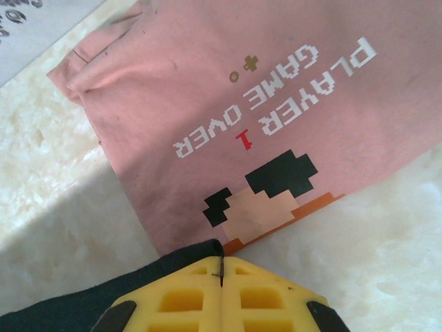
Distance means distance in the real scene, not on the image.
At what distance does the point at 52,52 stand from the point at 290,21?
0.25 metres

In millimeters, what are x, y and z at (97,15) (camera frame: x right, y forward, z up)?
(-121, 263, 150)

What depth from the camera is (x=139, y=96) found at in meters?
0.21

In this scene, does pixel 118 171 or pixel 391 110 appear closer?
pixel 391 110

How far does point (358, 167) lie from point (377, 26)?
78mm

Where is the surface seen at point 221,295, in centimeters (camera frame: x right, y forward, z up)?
(0.0, 6.7, -3.1)

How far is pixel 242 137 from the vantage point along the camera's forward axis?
180mm

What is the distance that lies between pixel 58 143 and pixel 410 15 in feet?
0.98

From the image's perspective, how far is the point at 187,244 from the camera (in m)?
0.20

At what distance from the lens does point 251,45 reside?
0.580 ft

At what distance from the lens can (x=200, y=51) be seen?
18.8cm

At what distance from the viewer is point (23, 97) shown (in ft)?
0.96

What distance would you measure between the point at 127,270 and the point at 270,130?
0.567 feet

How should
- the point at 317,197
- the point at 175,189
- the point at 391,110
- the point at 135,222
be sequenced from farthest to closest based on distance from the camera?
the point at 135,222 → the point at 175,189 → the point at 317,197 → the point at 391,110

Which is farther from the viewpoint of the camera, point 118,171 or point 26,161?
point 26,161

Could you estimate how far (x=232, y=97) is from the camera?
0.18m

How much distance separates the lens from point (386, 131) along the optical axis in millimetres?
152
